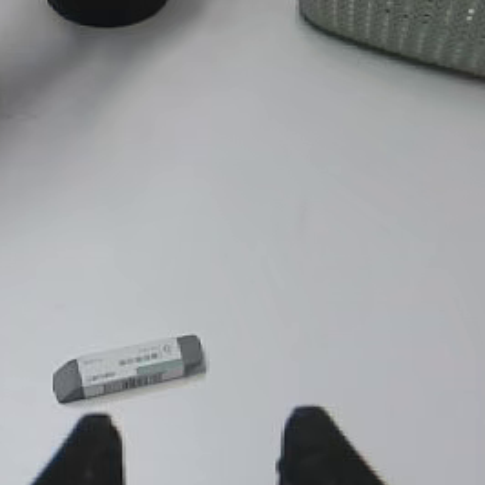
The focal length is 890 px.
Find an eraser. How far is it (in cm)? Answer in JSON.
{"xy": [161, 361], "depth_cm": 37.5}
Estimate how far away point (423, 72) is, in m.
0.503
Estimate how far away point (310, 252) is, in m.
0.424
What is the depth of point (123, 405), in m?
0.373
